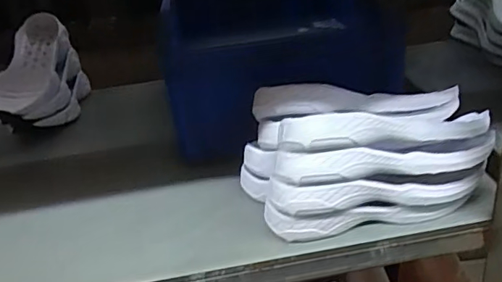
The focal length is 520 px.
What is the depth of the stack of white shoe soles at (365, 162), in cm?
60.8
